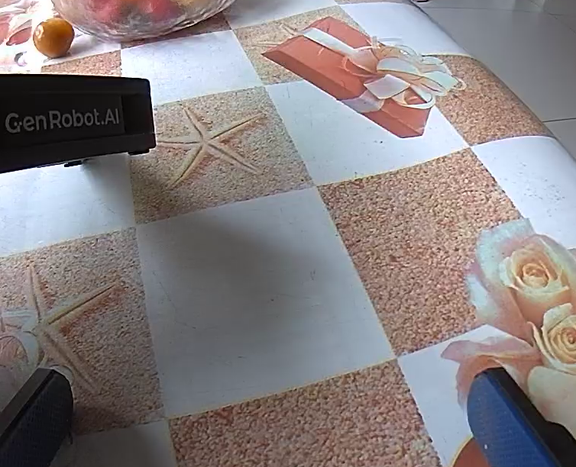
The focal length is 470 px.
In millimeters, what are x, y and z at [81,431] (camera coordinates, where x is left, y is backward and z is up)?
(52, -104, -51)

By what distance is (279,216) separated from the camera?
152mm

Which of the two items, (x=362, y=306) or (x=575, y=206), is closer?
(x=362, y=306)

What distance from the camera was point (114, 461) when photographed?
0.100m

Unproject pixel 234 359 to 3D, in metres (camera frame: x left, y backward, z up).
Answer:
(0.014, -0.120, -0.033)

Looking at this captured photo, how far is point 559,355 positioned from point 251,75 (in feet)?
0.560

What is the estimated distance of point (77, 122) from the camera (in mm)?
94

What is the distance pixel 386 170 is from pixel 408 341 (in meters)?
0.067

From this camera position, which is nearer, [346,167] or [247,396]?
[247,396]

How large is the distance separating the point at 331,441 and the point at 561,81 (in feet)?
5.359

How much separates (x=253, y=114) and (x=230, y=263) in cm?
7.5

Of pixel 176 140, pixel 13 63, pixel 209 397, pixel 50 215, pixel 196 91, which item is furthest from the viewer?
pixel 13 63

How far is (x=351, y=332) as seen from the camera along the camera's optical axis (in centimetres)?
12.6

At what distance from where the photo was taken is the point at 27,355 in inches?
4.57

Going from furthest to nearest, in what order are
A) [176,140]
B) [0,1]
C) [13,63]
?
[0,1], [13,63], [176,140]

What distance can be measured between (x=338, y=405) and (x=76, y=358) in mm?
72

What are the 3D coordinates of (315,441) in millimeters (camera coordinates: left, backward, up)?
(-7, -106, -50)

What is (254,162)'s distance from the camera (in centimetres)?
16.9

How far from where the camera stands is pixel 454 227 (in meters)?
0.149

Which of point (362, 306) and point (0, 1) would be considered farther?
point (0, 1)

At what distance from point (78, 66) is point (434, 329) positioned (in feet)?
0.692

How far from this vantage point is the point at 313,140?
0.581ft

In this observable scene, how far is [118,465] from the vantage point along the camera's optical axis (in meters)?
0.099
